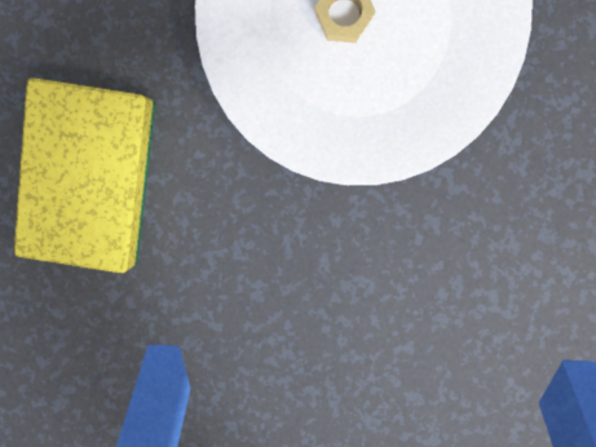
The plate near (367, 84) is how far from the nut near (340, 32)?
about 1.5 inches
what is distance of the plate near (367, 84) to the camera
about 13.3 inches
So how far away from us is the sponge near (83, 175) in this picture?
about 12.9 inches
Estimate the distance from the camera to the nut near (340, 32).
about 12.5 inches
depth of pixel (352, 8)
about 13.0 inches
